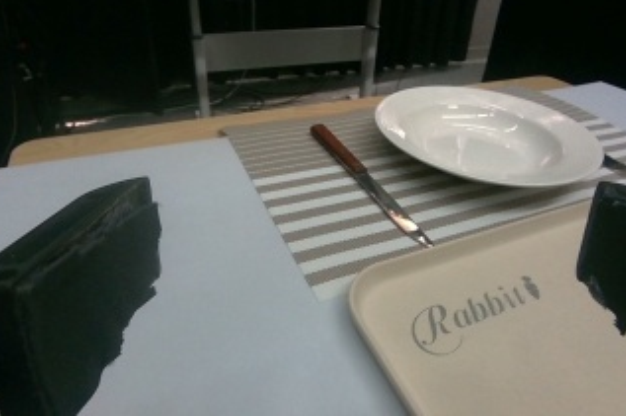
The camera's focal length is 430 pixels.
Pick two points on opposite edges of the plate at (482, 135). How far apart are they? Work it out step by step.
Actual size ≈ 20.6 cm
Edges: (375, 114), (602, 159)
Size in the image = √((602 − 375)² + (159 − 114)²) = 231 px
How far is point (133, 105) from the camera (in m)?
1.704
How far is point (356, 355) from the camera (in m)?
0.235
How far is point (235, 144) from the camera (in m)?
0.433
